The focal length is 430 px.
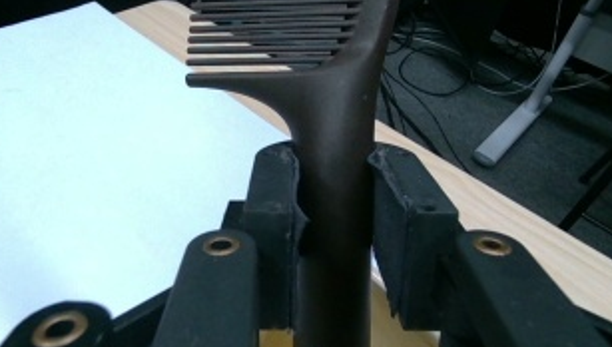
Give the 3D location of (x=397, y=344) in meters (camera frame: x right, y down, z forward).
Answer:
(0.032, 0.059, 0.155)

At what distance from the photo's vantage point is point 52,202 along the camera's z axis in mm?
282

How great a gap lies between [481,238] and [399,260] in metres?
0.014

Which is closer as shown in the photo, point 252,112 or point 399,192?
point 399,192

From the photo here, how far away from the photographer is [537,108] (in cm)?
153.8

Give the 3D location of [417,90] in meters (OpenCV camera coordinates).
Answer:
(0.421, -0.313, 1.630)

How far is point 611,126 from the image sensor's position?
5.249 feet

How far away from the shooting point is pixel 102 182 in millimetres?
298

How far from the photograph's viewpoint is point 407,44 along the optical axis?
1850 millimetres

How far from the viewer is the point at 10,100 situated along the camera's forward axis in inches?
13.47

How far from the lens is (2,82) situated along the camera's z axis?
0.356 metres

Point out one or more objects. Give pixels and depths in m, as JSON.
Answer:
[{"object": "dark brown comb", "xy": [323, 64], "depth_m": 0.082}]

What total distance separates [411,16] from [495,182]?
103.5 centimetres

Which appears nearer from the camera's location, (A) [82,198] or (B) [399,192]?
(B) [399,192]

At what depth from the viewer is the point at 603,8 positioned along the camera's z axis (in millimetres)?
1301

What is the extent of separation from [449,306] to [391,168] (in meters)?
0.027

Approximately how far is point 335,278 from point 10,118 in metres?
0.343

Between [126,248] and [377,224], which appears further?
[126,248]
